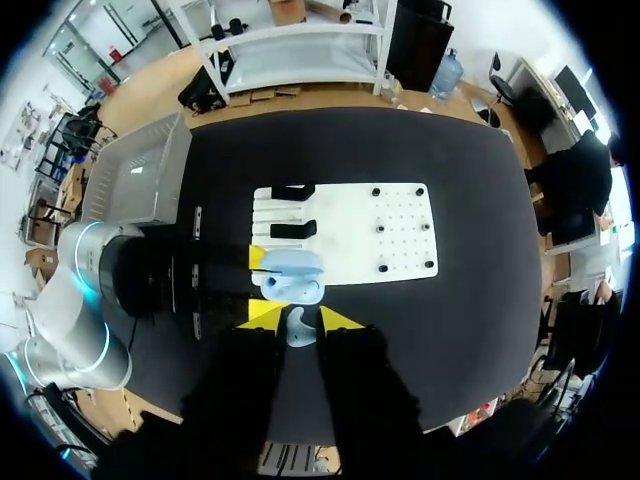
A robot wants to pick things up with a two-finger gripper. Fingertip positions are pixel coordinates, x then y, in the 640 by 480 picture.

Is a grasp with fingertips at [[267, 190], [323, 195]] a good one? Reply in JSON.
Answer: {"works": true}

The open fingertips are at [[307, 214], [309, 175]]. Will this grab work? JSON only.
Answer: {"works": true}

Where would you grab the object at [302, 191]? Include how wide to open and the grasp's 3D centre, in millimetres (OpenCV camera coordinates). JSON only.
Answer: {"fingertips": [[293, 184], [295, 208]], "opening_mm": 41, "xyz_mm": [-21, -58, 328]}

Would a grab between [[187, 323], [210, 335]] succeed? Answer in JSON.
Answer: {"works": true}

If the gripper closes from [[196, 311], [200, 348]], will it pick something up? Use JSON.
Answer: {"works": false, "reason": "slips"}

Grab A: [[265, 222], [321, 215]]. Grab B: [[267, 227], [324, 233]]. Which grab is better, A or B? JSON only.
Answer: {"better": "B", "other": "slips"}

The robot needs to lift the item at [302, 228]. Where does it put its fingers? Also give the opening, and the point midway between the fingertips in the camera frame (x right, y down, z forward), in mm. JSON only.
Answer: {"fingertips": [[294, 221], [295, 246]], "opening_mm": 40, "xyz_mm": [-19, 1, 319]}

